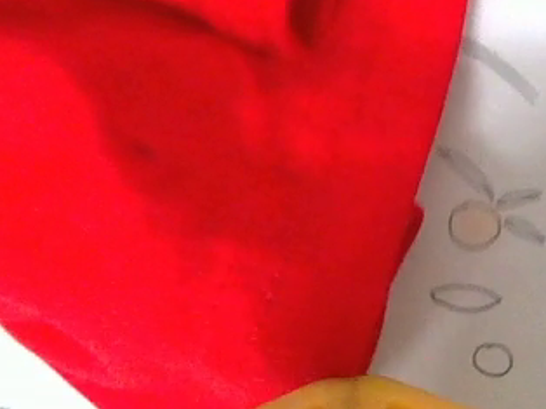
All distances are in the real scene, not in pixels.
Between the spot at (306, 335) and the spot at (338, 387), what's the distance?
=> It comes to 0.026 meters.
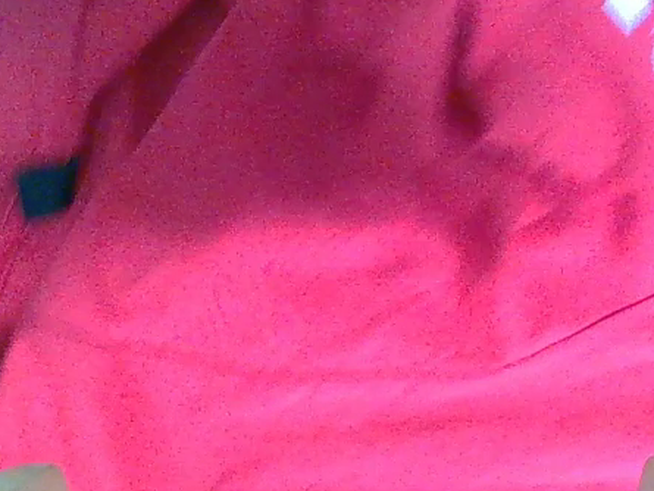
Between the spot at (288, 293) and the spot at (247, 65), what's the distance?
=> It comes to 0.066 meters.
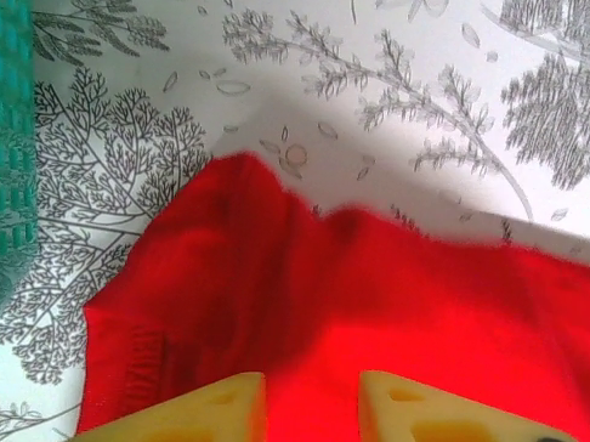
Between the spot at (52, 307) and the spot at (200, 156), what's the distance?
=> It comes to 0.073 meters.
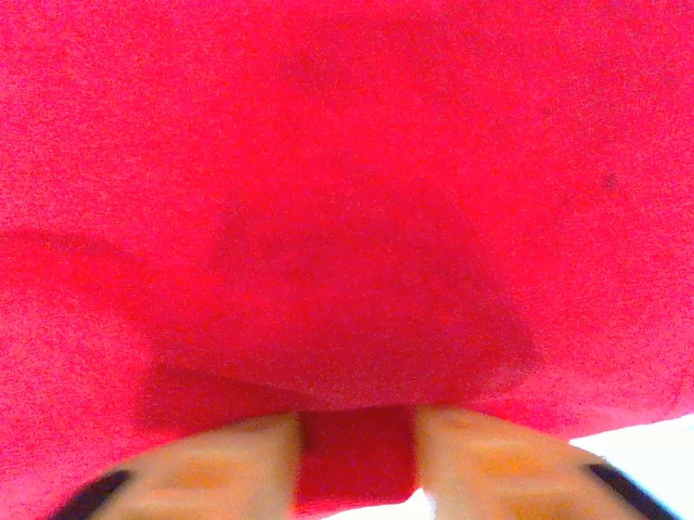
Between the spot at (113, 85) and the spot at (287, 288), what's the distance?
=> It comes to 0.048 meters.
